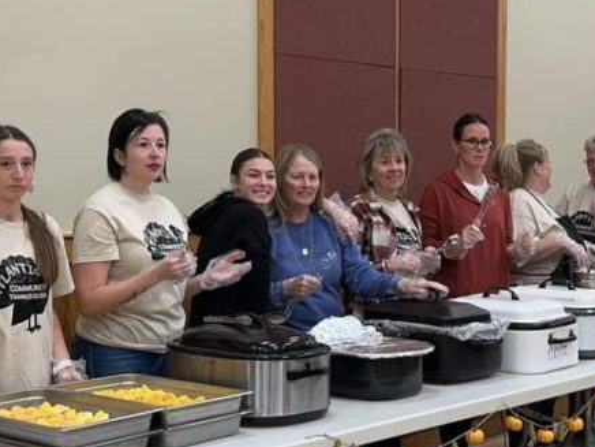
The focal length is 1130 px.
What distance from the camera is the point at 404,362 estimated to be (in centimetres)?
305

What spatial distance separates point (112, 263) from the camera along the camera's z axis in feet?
10.1

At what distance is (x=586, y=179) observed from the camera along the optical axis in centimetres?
584

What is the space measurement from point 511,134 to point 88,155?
2.57 meters

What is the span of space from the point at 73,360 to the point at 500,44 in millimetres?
3170

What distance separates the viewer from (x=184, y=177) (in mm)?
4195

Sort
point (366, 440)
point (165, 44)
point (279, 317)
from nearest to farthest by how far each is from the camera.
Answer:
1. point (366, 440)
2. point (279, 317)
3. point (165, 44)

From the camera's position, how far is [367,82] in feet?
16.0

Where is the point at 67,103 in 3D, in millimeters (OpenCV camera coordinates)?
(-766, -402, 3810)

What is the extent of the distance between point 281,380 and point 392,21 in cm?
266

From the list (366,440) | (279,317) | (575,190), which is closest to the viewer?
(366,440)

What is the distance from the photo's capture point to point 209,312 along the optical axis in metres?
3.48

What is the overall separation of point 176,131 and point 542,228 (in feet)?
5.13

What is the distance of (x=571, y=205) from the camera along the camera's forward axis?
17.1 feet

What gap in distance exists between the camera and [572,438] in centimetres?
414

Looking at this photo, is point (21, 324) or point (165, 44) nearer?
point (21, 324)

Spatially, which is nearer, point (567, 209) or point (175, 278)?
point (175, 278)

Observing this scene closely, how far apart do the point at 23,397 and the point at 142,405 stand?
0.32m

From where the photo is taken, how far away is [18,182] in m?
2.84

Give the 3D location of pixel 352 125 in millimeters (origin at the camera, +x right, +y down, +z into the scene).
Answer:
(237, -420, 4805)

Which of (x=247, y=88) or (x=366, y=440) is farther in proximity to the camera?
(x=247, y=88)

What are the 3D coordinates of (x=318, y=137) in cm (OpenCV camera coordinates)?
(9, -36, 467)

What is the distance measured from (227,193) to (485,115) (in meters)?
2.34
